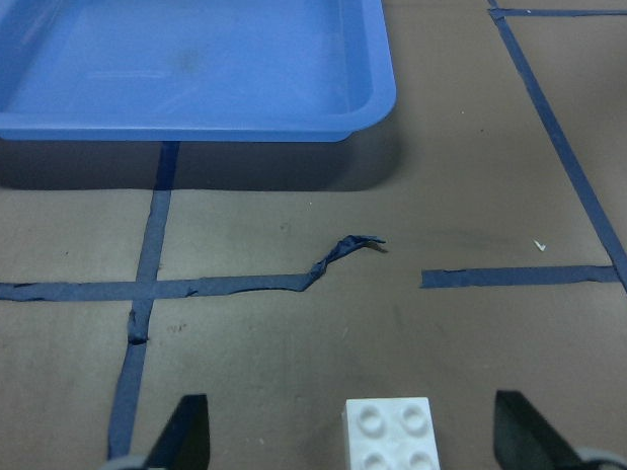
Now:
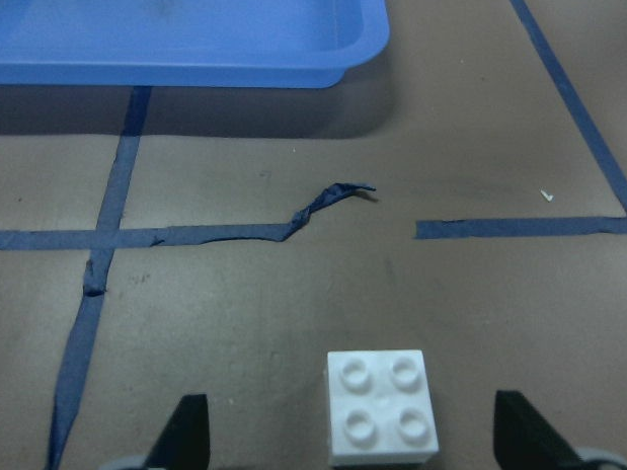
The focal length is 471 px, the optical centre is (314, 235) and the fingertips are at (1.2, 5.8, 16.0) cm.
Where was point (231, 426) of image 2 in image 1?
[262, 463]
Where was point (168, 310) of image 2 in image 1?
[203, 357]
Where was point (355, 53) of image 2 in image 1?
[365, 116]
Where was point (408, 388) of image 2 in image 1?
[416, 432]
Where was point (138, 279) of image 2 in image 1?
[175, 328]
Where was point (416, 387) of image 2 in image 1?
[423, 431]
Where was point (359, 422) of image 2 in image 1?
[374, 463]
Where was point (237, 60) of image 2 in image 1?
[258, 123]
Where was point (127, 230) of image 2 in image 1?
[163, 281]
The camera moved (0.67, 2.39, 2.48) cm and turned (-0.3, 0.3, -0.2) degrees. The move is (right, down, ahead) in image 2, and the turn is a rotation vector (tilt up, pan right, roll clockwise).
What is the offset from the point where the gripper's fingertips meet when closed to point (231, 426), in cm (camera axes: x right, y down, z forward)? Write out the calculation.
Same point in image 1: (262, 463)
Lens distortion: small
Corrected for the turn = (262, 463) rotated by (0.3, -0.3, 0.2) degrees = (259, 460)
Disparity in y = 460 − 426 = 34 px
Pixels from centre = 460 − 235 = 225 px
Depth = (focal length × move down − pixels from centre × move ahead) / disparity = (471 × 2.39 − 225 × 2.48) / 34 = (1125.69 − 558) / 34 = 567.69 / 34 = 16.7 cm
Right of the camera = (x − centre x) × depth / focal length = (231 − 314) × 16.7 / 471 = -2.9 cm
Down from the camera = (y − centre y) × depth / focal length = (426 − 235) × 16.7 / 471 = 6.8 cm
Offset = (right, down, depth) − fingertips = (-2.9, 6.8, 16.7) − (1.2, 5.8, 16.0) = (-4.1, 1.0, 0.7) cm
Between the fingers? maybe
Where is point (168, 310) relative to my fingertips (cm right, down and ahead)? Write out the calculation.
Same point in image 1: (203, 357)
Lens distortion: small
Corrected for the turn = (203, 357) rotated by (0.3, -0.3, 0.2) degrees = (200, 354)
Disparity in y = 354 − 310 = 44 px
Pixels from centre = 354 − 235 = 119 px
Depth = (focal length × move down − pixels from centre × move ahead) / disparity = (471 × 2.39 − 119 × 2.48) / 44 = (1125.69 − 295.12) / 44 = 830.57 / 44 = 18.9 cm
Right of the camera = (x − centre x) × depth / focal length = (168 − 314) × 18.9 / 471 = -5.9 cm
Down from the camera = (y − centre y) × depth / focal length = (310 − 235) × 18.9 / 471 = 3.0 cm
Offset = (right, down, depth) − fingertips = (-5.9, 3.0, 18.9) − (1.2, 5.8, 16.0) = (-7.1, -2.8, 2.9) cm
Between the fingers? no
